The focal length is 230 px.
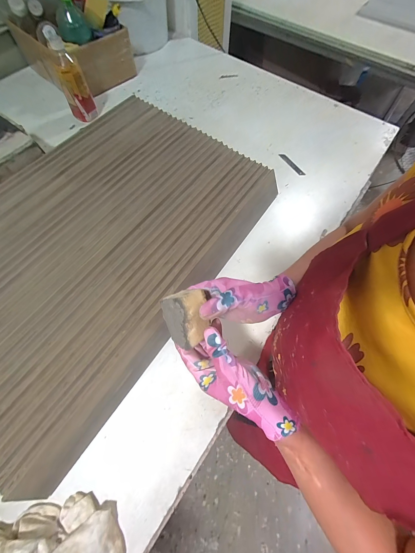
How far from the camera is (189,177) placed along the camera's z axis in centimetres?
56.1

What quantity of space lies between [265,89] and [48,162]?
2.489ft

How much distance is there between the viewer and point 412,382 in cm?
15.0

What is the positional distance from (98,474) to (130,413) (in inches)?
3.81

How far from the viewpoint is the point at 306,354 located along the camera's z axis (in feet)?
0.685

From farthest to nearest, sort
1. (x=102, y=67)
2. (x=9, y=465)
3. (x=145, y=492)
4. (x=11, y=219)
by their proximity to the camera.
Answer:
(x=102, y=67) → (x=11, y=219) → (x=145, y=492) → (x=9, y=465)

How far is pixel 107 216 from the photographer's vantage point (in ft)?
1.655

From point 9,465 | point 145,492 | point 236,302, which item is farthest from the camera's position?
point 145,492

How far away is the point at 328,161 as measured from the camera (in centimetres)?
70.6

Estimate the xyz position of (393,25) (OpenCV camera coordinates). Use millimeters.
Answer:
(902, -1214, 1122)

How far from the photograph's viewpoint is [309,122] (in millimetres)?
786

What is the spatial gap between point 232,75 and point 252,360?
101.6 cm

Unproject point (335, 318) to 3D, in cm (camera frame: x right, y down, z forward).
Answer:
(10.1, 3.3, 18.2)

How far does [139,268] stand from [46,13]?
0.850 meters

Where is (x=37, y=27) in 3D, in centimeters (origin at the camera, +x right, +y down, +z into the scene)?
(-48.0, -70.5, 65.6)

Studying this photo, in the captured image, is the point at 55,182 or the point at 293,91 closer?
the point at 55,182

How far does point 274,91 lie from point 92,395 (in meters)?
1.049

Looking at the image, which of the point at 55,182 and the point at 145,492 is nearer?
the point at 145,492

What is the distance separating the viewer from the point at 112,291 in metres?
0.437

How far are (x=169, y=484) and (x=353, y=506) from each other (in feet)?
0.910

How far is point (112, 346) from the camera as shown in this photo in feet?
1.309

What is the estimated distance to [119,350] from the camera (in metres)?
0.398
